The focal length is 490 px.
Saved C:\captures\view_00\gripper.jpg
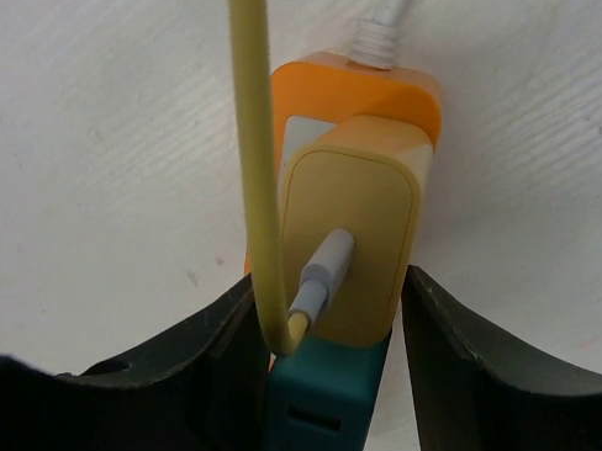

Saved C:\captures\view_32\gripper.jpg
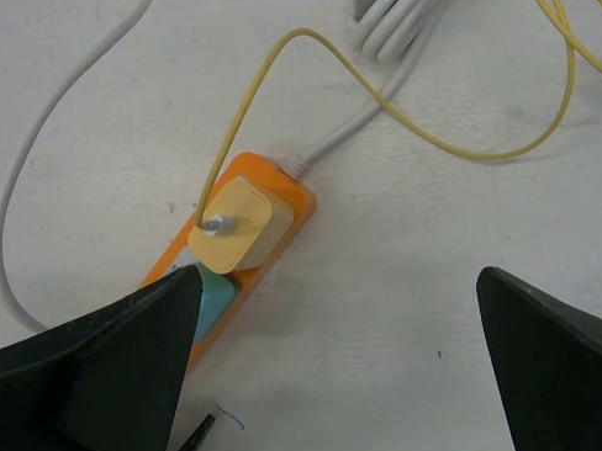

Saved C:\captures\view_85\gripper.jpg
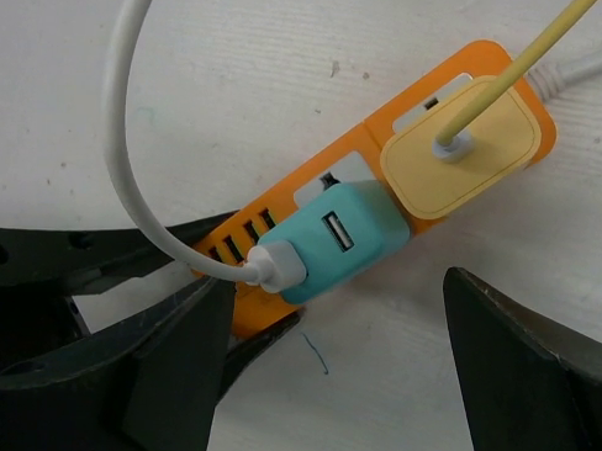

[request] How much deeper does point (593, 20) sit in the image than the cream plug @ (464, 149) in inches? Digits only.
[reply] 1.7
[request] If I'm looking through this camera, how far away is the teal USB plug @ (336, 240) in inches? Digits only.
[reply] 5.7
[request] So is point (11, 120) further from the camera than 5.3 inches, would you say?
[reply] yes
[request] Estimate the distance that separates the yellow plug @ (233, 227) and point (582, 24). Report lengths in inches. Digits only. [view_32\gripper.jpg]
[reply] 8.7
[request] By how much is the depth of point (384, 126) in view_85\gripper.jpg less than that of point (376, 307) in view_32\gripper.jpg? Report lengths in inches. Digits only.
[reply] 4.1
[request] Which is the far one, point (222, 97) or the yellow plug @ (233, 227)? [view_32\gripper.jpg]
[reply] point (222, 97)
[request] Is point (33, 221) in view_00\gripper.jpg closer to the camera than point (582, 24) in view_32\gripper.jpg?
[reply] yes
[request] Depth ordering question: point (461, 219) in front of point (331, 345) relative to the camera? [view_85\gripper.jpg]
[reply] yes
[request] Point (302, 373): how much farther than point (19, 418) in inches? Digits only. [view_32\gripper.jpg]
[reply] 8.8
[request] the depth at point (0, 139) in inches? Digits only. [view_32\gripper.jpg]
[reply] 13.2
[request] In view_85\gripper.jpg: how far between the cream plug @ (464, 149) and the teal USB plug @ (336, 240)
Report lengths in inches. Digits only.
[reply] 1.8
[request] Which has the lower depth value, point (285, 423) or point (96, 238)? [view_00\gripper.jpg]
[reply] point (285, 423)
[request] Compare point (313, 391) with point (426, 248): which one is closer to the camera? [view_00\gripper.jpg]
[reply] point (313, 391)
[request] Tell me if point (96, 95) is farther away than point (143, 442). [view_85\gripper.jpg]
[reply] yes
